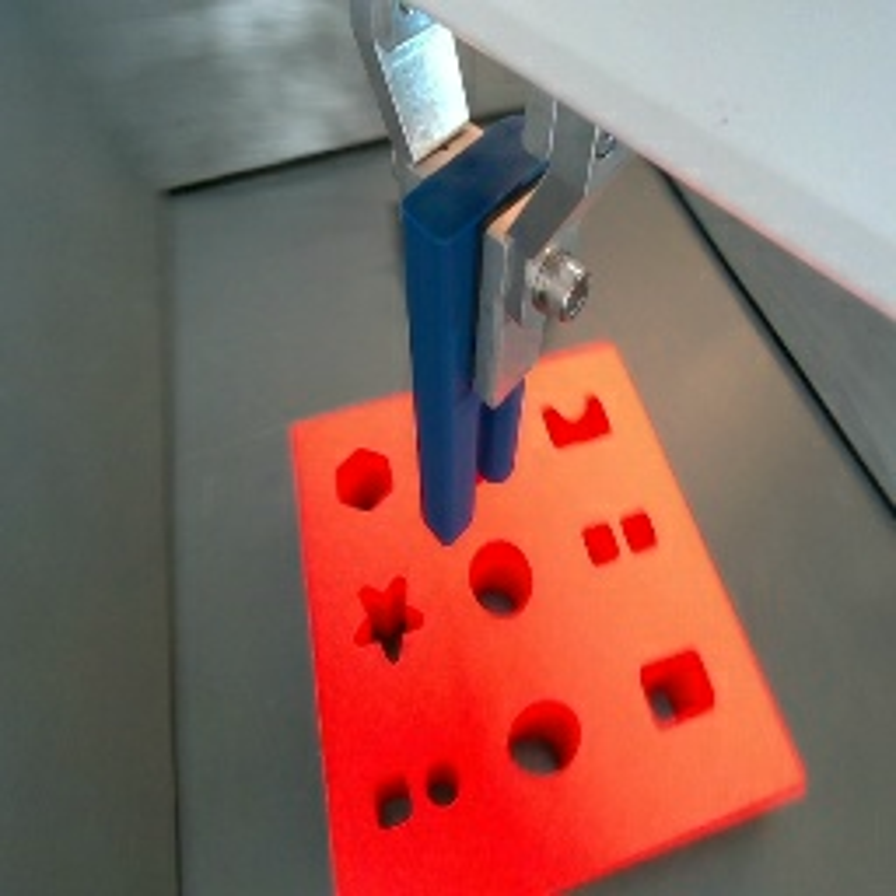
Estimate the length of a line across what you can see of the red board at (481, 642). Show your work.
Real span ≈ 22.7 cm
Opposite edges: (319, 683), (719, 583)
Span in pixels = √((719 − 319)² + (683 − 583)²) = 412 px
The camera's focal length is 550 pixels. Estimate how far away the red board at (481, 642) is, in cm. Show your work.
Distance = focal length × real span ÷ span in pixels = 550 × 22.7 ÷ 412 = 30.3 cm
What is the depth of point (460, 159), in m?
0.124
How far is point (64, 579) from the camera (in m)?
0.306
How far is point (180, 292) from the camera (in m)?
0.487
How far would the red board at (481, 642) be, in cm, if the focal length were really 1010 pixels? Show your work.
Distance = focal length × real span ÷ span in pixels = 1010 × 22.7 ÷ 412 = 55.6 cm
